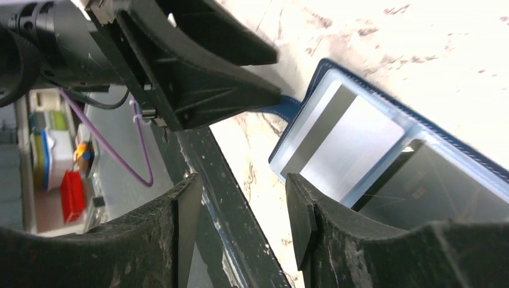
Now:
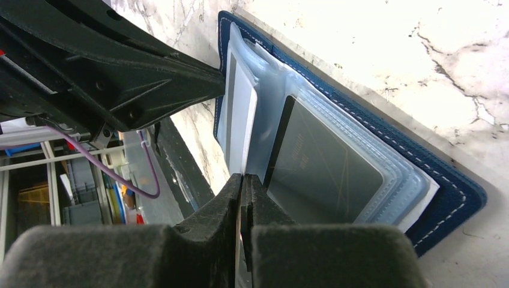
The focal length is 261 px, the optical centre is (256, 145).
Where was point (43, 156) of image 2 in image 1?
out of view
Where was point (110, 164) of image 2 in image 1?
[39, 105]
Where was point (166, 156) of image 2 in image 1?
[180, 148]
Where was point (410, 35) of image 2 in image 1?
out of view
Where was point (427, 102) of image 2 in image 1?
out of view
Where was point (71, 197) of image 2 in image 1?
out of view
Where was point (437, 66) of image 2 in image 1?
out of view
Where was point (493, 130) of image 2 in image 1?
out of view
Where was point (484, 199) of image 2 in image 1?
out of view
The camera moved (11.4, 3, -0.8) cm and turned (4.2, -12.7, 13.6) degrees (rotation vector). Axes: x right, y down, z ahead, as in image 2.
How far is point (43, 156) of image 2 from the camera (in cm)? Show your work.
Match in image 1: out of view, so can't triangulate
Depth ≈ 228.4 cm
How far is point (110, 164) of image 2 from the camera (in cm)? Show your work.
Match in image 1: (39, 105)
Lens distortion: small
Corrected for the turn = (39, 105) rotated by (-4.2, 12.7, -13.6) degrees = (122, 167)
Shift in x = 122 − 110 = 12 px
Pixels from centre = 122 − 256 = -134 px
Depth = (focal length × move right − pixels from centre × move ahead) / shift = (261 × 11.4 − (-134) × (-0.8)) / 12 = (2975.4 − 107.2) / 12 = 2868.2 / 12 = 239.0 cm
